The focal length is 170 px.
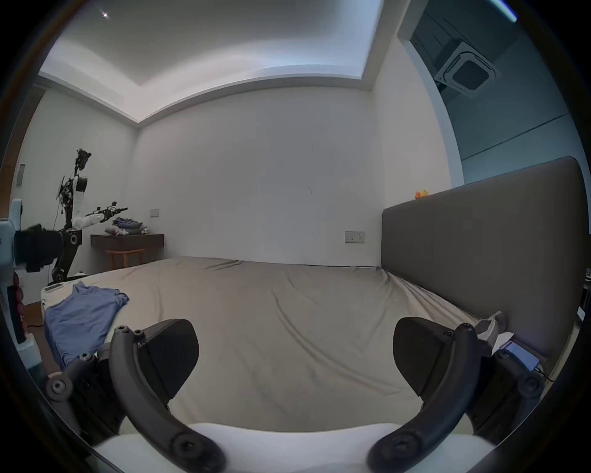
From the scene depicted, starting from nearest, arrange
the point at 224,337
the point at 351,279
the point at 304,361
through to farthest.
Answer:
the point at 304,361 < the point at 224,337 < the point at 351,279

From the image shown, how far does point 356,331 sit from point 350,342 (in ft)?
0.20

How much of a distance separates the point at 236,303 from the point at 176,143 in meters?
2.00

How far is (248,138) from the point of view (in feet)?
4.87

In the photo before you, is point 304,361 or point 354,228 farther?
point 354,228

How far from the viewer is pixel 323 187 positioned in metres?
1.45

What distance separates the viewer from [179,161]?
1.55 m

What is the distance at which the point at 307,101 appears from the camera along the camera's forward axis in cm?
142.8

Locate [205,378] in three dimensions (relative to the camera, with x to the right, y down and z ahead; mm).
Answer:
(-185, 290, 248)

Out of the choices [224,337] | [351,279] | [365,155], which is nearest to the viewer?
[224,337]

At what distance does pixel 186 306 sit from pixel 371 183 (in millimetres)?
1575

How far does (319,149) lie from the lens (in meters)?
1.44

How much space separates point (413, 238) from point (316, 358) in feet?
2.85

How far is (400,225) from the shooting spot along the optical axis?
103.8cm

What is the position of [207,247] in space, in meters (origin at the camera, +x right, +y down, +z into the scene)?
(-0.843, 0.099, 1.548)

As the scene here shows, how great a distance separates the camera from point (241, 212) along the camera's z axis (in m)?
1.51

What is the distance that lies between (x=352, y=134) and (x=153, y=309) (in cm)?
187.9

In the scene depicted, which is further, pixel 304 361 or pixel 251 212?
pixel 251 212

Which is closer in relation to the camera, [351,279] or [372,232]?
[351,279]

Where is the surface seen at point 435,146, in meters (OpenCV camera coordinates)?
(0.752, -0.485, 0.654)

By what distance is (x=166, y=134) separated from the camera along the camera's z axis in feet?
5.13

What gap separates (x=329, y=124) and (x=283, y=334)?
1.69 metres

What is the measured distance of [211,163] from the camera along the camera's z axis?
152.1 centimetres
